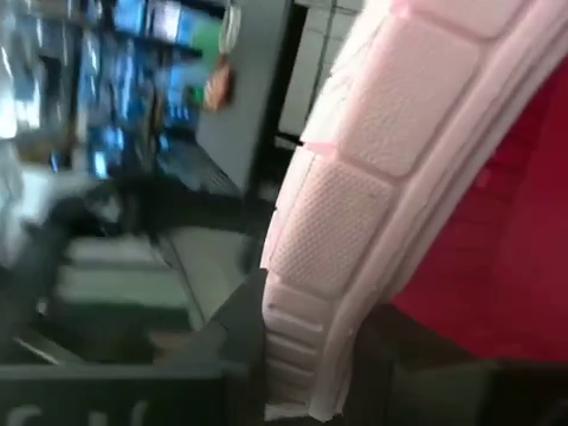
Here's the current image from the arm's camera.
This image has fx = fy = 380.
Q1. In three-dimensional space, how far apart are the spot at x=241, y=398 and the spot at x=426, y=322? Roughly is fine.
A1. ~14 in

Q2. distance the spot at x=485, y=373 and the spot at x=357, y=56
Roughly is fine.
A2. roughly 2 in

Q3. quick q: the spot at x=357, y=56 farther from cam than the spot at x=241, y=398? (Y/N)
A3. Y

